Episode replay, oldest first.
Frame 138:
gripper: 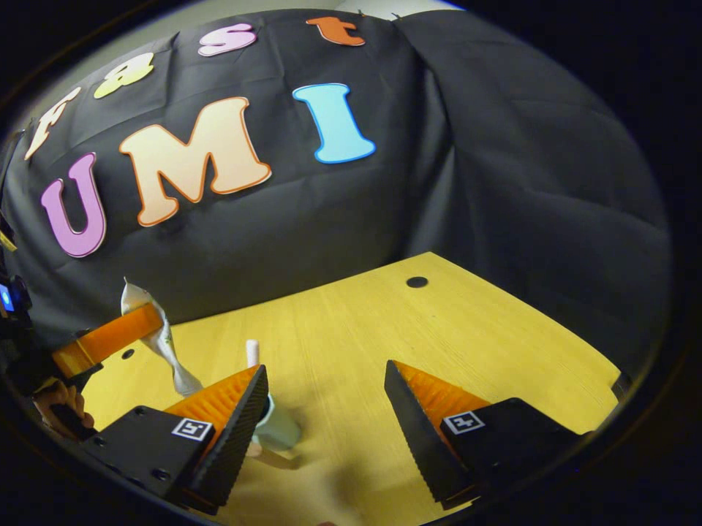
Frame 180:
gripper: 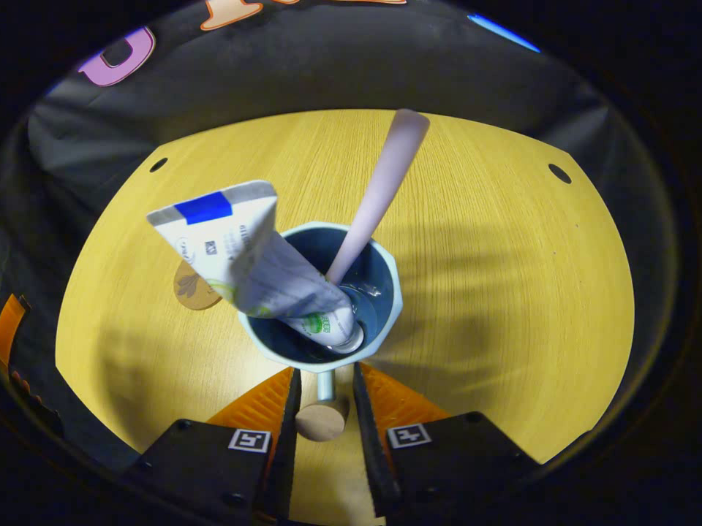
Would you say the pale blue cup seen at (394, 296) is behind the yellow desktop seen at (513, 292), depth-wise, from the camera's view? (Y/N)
N.

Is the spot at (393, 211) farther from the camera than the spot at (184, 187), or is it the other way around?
The spot at (184, 187).

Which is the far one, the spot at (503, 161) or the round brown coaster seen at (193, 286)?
The spot at (503, 161).

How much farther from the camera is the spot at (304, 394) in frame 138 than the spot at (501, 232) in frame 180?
6.4 cm.

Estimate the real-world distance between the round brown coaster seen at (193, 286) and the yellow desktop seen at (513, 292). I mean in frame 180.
About 32.5 cm.

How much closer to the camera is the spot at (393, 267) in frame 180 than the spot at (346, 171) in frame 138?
44.9 cm.

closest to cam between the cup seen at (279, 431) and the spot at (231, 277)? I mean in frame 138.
The cup seen at (279, 431).

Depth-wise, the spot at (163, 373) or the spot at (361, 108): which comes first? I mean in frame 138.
The spot at (163, 373).

